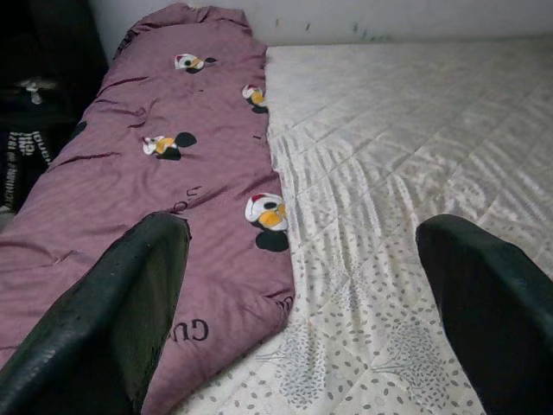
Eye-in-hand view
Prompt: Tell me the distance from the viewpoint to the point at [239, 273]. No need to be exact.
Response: about 51 centimeters

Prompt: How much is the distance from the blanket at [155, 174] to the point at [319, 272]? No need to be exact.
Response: about 38 centimeters

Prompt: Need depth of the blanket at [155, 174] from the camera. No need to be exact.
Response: about 70 centimeters

